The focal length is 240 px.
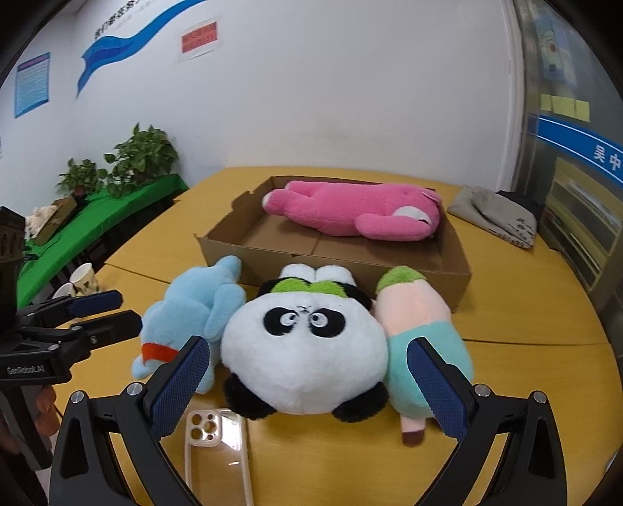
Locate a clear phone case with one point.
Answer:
(218, 448)

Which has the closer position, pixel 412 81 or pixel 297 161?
pixel 412 81

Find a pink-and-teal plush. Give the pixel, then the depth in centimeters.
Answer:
(421,323), 21.8 centimeters

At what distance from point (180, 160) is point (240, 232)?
988 millimetres

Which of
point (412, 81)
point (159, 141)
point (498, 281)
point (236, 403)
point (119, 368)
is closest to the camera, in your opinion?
point (236, 403)

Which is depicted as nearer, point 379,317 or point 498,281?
point 379,317

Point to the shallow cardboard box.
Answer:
[241, 241]

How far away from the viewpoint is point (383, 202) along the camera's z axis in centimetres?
44.7

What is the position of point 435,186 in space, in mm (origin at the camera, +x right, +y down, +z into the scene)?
(499, -322, 801)

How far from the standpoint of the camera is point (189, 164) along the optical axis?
1117 millimetres

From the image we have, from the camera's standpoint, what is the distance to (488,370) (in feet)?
0.816

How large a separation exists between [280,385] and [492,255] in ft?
1.839

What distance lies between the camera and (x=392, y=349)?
21.6cm

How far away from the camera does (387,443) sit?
0.665 feet

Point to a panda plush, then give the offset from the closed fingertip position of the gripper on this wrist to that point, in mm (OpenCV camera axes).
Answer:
(304,350), offset (-4, 25, 44)

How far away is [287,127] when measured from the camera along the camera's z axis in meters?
0.891

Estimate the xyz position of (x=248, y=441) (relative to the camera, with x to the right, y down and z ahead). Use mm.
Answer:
(-67, 193, 212)

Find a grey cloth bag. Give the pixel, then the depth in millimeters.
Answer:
(495, 214), 537 millimeters

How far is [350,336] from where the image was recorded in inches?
7.35

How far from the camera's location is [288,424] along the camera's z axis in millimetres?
230

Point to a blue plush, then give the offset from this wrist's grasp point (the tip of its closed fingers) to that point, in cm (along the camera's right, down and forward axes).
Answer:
(199,308), offset (-12.2, 0.7, 11.6)

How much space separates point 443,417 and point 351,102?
3.258 feet

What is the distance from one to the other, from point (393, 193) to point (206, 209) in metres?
0.558
